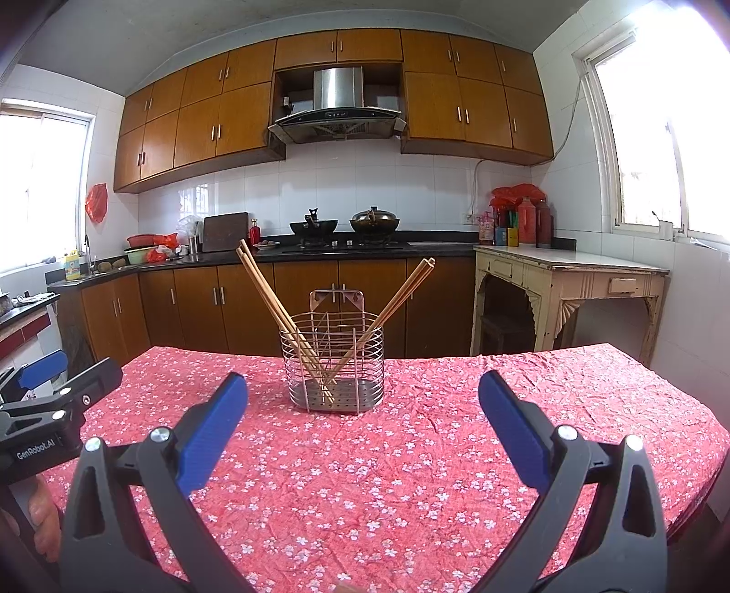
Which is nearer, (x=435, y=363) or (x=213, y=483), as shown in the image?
(x=213, y=483)

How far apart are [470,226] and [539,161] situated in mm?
808

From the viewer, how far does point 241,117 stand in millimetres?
1504

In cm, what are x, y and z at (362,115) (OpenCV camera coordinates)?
(-1.1, -111.1, 144.9)

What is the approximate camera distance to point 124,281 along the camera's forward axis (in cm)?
143.0

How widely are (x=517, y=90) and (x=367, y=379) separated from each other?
2218mm

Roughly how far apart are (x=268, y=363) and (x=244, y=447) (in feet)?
0.821

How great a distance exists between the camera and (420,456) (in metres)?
0.299

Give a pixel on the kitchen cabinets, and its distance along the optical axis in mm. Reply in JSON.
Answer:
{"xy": [296, 305], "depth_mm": 1599}

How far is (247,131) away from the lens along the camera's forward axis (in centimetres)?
153.2

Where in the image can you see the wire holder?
(333,363)

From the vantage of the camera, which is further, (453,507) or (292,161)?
(292,161)

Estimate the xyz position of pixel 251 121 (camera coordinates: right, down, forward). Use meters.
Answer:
(-0.763, -1.197, 1.515)

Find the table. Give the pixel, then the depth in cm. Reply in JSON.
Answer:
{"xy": [410, 478], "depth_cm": 26.4}

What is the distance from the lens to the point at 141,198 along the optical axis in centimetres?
200.0

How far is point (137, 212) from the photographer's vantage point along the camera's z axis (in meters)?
2.011

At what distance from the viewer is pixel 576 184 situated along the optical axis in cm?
135.1

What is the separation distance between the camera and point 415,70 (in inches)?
55.53

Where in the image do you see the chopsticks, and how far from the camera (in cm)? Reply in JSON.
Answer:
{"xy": [269, 301], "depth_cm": 38.7}

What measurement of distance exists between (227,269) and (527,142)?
2.177 metres
